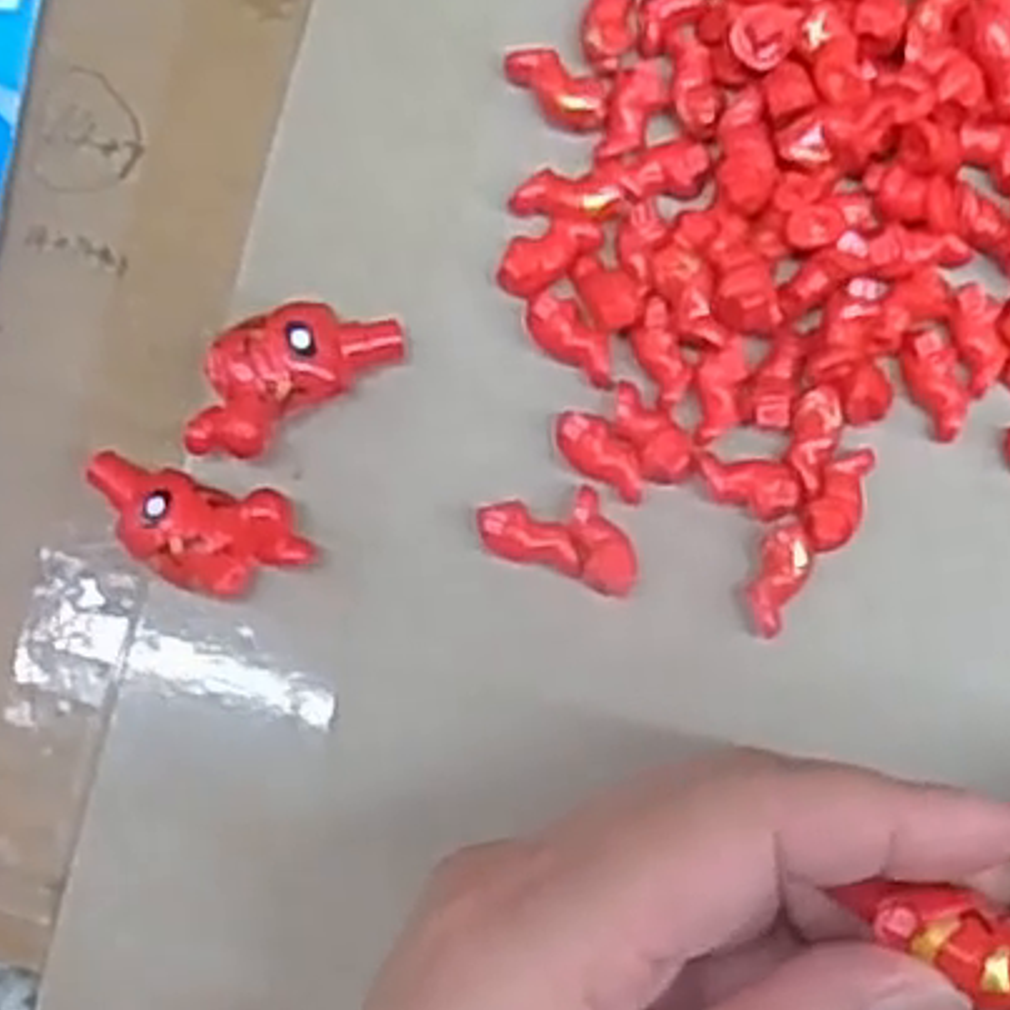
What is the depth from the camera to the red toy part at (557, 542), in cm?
26.2
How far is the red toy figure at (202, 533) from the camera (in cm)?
25.9
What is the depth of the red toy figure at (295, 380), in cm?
26.1
